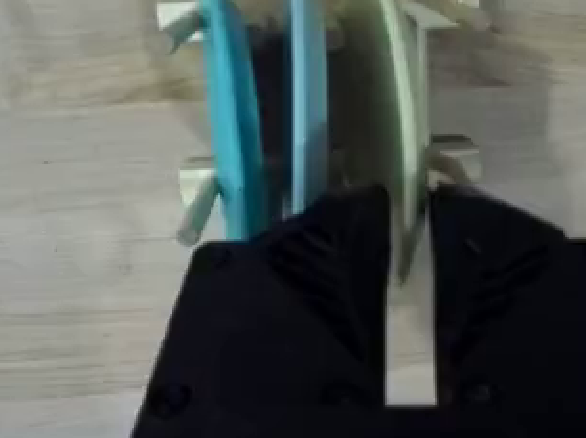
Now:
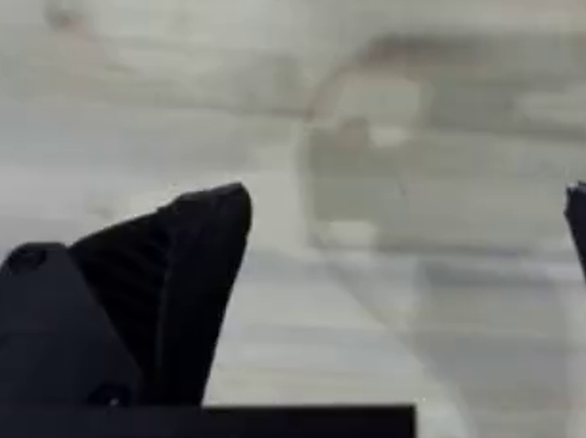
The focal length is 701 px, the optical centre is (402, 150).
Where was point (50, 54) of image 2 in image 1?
out of view
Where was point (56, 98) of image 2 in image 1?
out of view
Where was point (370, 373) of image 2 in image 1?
out of view
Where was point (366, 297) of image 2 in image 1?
out of view
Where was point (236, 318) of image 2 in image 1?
out of view
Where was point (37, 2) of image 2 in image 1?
out of view
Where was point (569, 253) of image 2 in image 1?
out of view
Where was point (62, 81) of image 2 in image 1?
out of view
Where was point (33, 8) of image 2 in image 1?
out of view
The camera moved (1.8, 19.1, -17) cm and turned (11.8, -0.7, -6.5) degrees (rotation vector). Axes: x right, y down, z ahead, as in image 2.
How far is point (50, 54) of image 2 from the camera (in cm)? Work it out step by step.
Same point in image 1: out of view, so can't triangulate
Depth ≈ 46.0 cm
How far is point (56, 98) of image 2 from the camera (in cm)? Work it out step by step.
Same point in image 1: out of view, so can't triangulate
Depth ≈ 46.2 cm
